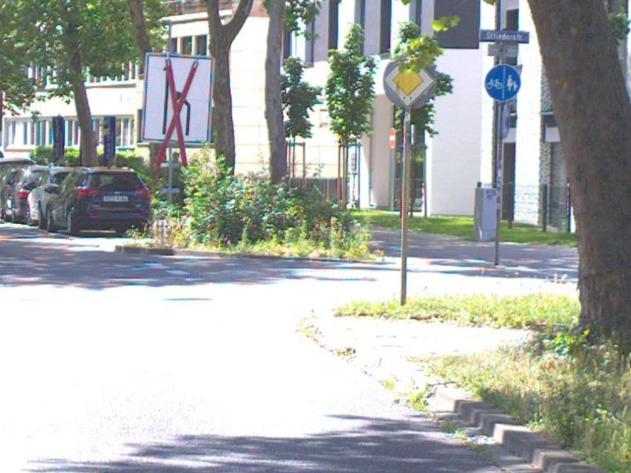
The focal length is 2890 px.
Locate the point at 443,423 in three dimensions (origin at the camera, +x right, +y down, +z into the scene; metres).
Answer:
(0.79, 1.15, 17.96)

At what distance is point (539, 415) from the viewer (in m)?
17.5

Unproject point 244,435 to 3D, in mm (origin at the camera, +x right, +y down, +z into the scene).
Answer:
(-422, 1169, 17138)

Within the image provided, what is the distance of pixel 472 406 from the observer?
19145 mm

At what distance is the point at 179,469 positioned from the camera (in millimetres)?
15306

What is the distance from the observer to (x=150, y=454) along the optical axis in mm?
15924

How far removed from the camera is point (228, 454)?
16041 millimetres

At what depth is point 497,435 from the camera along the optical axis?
56.4 ft

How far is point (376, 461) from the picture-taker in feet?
51.3

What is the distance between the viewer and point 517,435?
17108 mm

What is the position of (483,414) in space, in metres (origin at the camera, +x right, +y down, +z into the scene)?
(1.07, 1.13, 18.51)

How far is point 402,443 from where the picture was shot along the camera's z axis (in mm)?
16599
